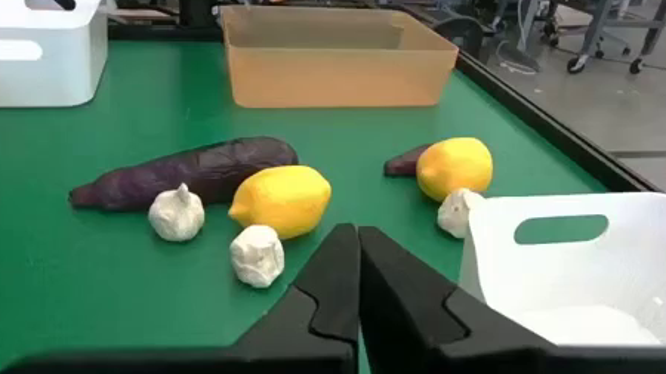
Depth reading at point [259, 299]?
281mm.
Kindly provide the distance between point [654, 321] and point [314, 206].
205mm.
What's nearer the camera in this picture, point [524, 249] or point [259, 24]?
Point [524, 249].
